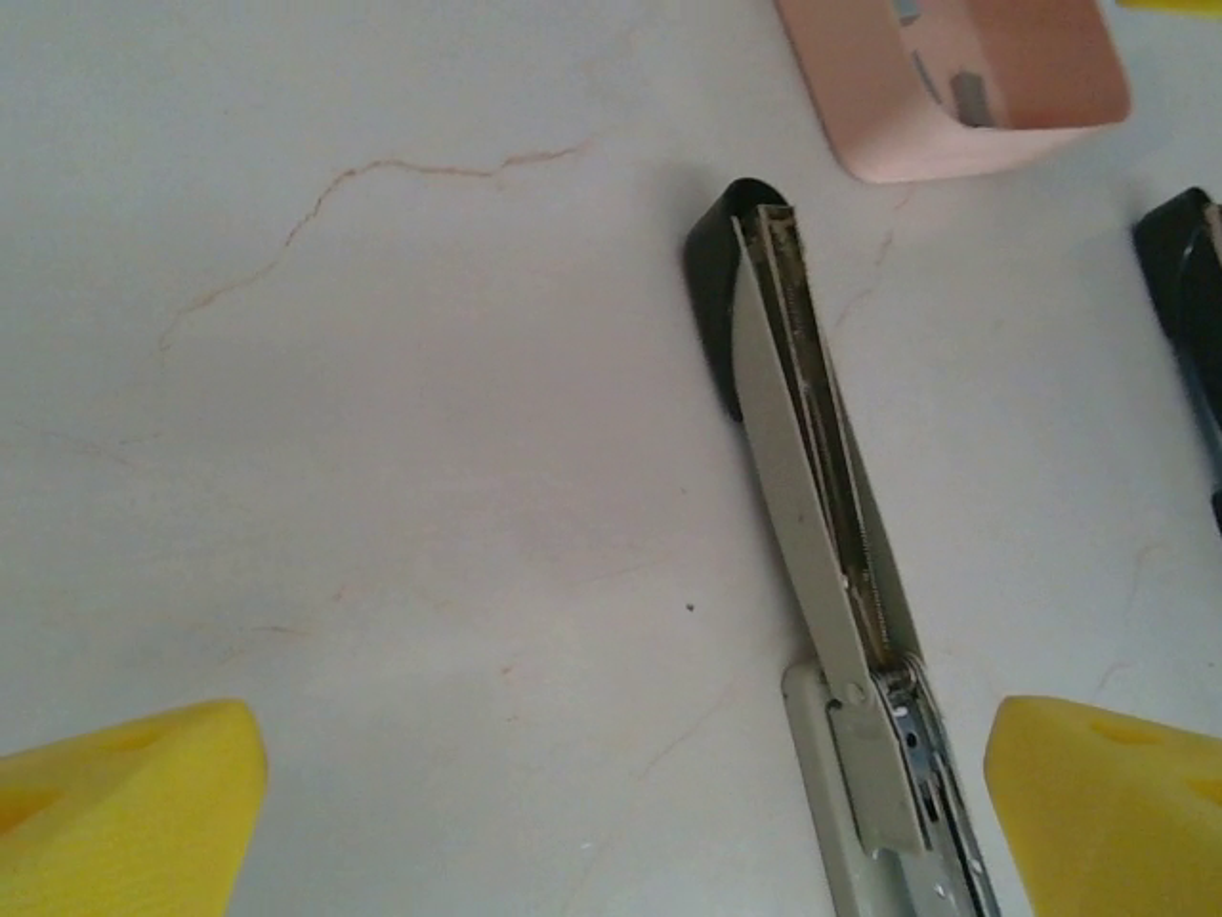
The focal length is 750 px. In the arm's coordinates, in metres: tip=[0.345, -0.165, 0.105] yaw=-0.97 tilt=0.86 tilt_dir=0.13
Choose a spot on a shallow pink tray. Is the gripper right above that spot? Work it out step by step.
Shallow pink tray: at (1041, 56)
Spot straight below the gripper: (443, 715)
Error right in the picture ~ 0.231 m
Error up in the picture ~ 0.255 m
Picture right, in the arm's axes = (cos(yaw), sin(yaw)) = (cos(-0.97), sin(-0.97)) = (0.565, -0.825)
Picture up, in the arm's axes = (-sin(yaw), cos(yaw)) = (0.825, 0.565)
Move = error right * picture right + error up * picture up = 0.231 * (0.565, -0.825) + 0.255 * (0.825, 0.565) = (0.341, -0.047) m
Target = tip + move = (0.345, -0.165) + (0.341, -0.047) = (0.686, -0.212) m
Length of the move = sqrt(0.341**2 + (-0.047)**2) = 0.344 m
Lined up (within 0.02 m)? 0.344 >= 0.02, so no
